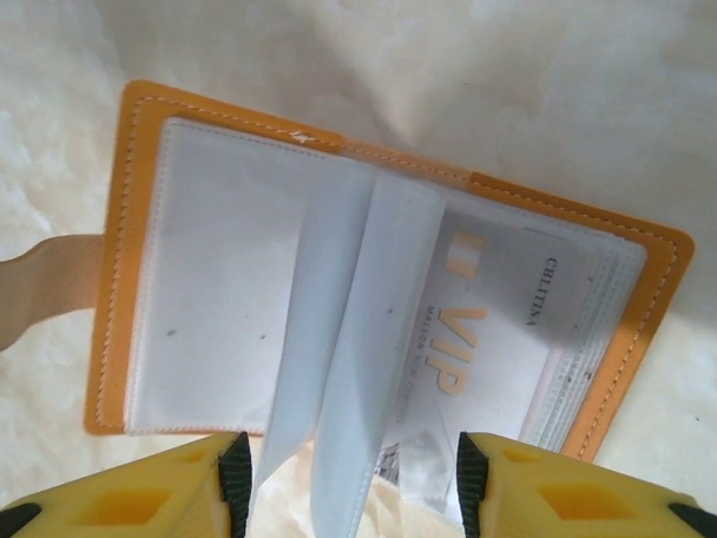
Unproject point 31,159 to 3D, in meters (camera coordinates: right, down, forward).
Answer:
(-0.160, -0.053, 0.223)

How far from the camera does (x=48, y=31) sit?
205 millimetres

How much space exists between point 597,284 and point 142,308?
119 mm

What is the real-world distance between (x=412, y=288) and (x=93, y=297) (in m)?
0.088

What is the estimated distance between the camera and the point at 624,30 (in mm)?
117

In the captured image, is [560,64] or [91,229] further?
[91,229]

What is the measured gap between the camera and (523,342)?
0.118m

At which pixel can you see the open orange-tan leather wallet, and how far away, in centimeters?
(133,263), 12.2 centimeters

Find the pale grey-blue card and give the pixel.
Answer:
(493, 312)

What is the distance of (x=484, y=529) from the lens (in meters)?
0.076

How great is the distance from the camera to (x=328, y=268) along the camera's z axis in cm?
10.8

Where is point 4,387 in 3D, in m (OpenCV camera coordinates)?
(-0.207, 0.069, 0.263)

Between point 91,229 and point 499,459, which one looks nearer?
point 499,459

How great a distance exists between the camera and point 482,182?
0.437 feet

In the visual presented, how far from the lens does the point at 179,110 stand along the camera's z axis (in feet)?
0.374

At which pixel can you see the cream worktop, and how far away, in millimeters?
(446, 63), 136 millimeters

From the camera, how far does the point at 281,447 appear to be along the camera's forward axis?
123mm

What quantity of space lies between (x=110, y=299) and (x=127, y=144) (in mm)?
42

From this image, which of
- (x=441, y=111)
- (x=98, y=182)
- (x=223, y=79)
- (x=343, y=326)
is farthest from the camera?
(x=98, y=182)

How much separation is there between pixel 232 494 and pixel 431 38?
0.129m
